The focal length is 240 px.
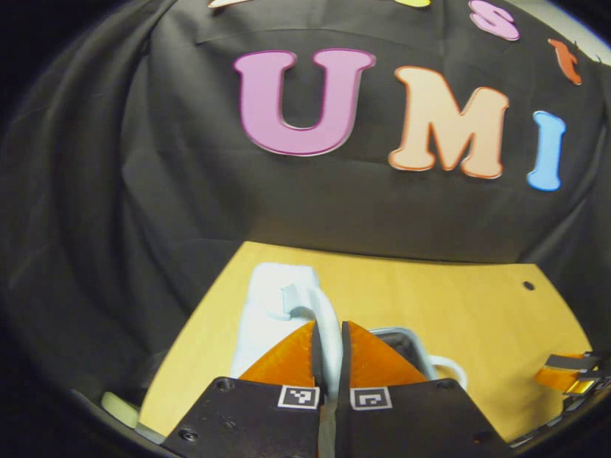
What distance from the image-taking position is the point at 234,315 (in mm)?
486

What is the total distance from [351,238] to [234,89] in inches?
21.37

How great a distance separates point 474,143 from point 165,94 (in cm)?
81.6

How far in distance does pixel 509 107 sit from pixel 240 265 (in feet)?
2.894

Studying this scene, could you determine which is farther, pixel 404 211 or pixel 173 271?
pixel 173 271

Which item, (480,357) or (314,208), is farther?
(314,208)

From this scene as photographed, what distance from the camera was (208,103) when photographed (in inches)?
18.47

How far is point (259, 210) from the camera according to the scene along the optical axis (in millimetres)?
640

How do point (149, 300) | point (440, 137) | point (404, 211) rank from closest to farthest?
point (440, 137) → point (404, 211) → point (149, 300)

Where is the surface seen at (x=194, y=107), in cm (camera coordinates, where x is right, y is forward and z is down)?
(-29.3, 47.7, -34.4)

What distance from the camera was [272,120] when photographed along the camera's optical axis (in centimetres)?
48.1

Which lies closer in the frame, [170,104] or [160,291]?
[170,104]

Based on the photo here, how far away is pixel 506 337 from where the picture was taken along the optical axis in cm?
34.2

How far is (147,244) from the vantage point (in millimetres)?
703

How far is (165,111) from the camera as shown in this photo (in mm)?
487

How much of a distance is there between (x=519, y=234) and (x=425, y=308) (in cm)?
48.0

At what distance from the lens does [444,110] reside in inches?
15.62

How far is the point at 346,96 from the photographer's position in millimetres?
422

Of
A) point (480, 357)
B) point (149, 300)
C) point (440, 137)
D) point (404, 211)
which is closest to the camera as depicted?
point (480, 357)

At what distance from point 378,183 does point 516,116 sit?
0.451m

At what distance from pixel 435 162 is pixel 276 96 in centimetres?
40.7

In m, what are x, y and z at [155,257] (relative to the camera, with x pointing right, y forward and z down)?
(-0.554, 0.732, 0.118)

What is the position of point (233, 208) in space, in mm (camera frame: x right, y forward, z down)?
(-207, 650, -64)
